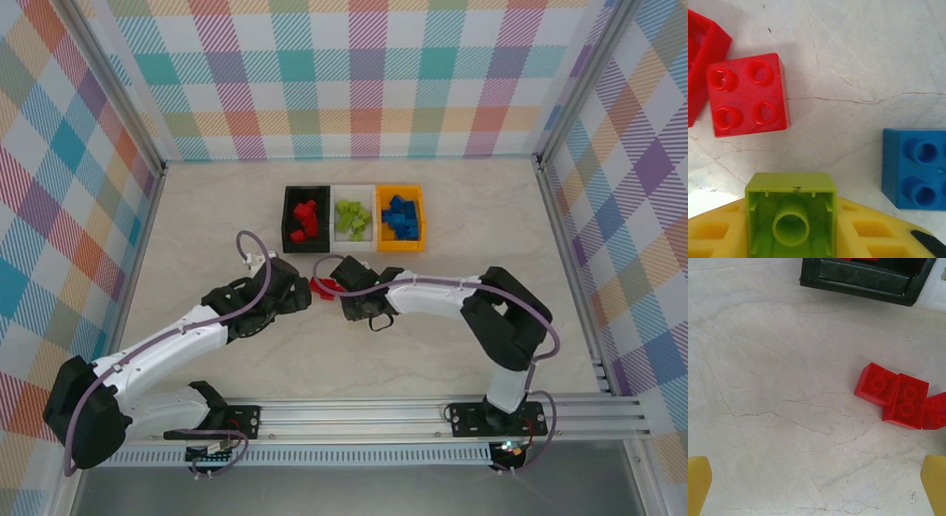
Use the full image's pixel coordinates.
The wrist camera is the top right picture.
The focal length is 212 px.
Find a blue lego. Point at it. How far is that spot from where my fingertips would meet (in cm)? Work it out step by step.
Where the fingertips would meet: pixel (791, 209), depth ~ 9.3 cm
Blue lego: pixel (923, 168), depth ~ 8.0 cm
Ahead = object depth - fingertip depth = 8.0 - 9.3 = -1.3 cm
Right of the fingertips ~ 5.1 cm
Down from the fingertips ~ -2.0 cm
Straight-line distance = sqrt(ahead**2 + right**2 + down**2) = sqrt((-1.3)**2 + 5.1**2 + (-2.0)**2) = 5.6 cm
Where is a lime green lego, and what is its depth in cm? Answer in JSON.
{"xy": [791, 207], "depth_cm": 7.5}
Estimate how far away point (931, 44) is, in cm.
9.5
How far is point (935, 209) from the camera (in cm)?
8.1
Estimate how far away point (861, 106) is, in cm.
10.0
